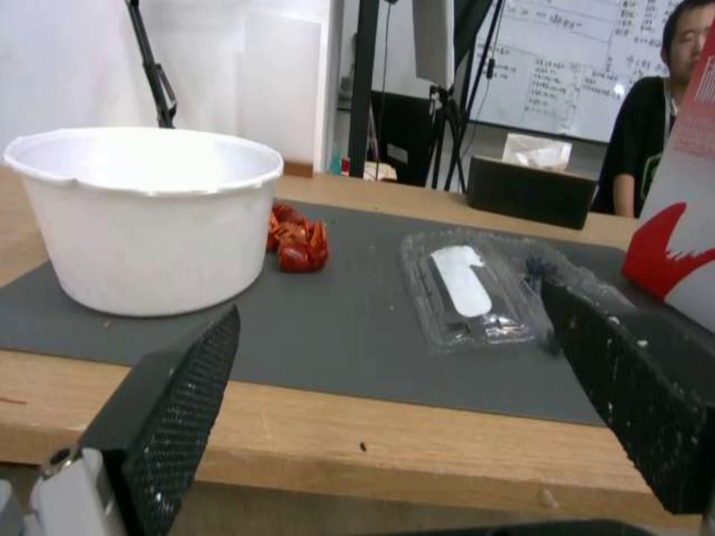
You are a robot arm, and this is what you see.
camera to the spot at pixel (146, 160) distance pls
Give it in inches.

16.7 in

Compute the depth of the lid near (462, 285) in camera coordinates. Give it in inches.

14.1 in

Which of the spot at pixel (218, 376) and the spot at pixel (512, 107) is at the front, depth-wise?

The spot at pixel (218, 376)

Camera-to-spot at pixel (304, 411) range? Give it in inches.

9.7 in

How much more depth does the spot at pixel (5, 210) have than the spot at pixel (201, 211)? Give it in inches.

6.6 in

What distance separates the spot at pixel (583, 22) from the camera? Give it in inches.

94.1 in

